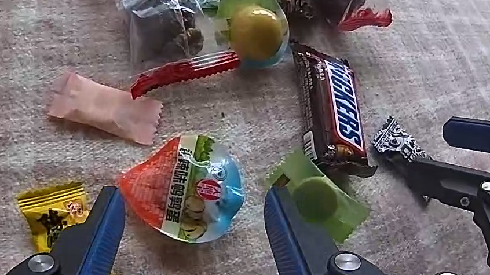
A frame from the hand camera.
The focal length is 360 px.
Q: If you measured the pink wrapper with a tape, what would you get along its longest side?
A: It's 4.8 cm long.
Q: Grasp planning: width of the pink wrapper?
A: The pink wrapper: about 1.9 cm.
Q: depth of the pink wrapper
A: Somewhere near 15.0 cm.
